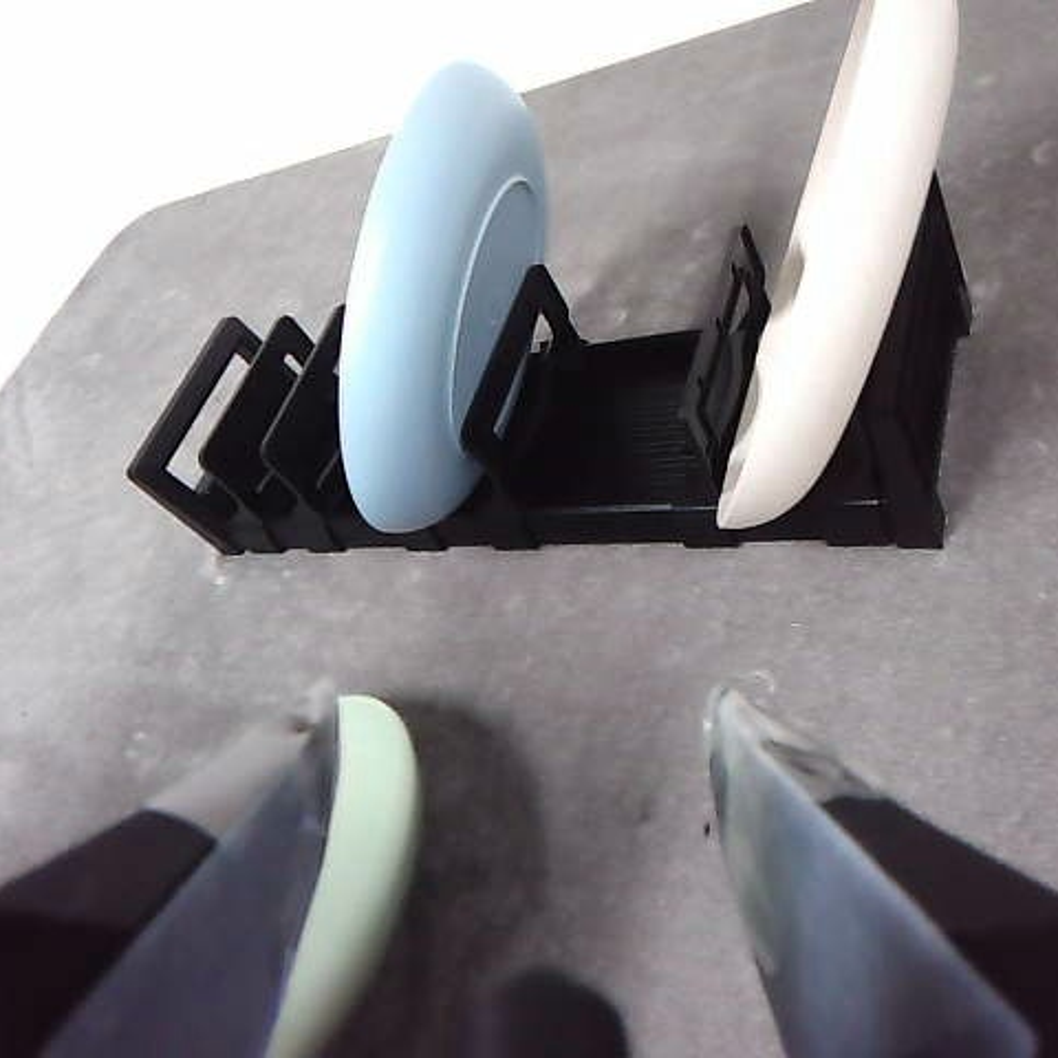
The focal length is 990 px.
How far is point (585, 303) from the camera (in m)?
0.559
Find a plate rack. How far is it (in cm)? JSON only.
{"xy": [629, 455], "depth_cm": 46.0}
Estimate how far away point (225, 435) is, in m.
0.525
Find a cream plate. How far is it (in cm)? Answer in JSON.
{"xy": [840, 252], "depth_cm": 25.5}
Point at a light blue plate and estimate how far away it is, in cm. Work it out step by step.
Location: (441, 320)
Opposite edges: (369, 525), (498, 78)
Size in pixels = sqrt((498 - 369)^2 + (525 - 78)^2) = 465 px
Physical size ≈ 18.3 cm
Distance from the camera = focal length * physical size / size in pixels = 990 * 18.3 / 465 = 39.0 cm
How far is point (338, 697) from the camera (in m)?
0.472
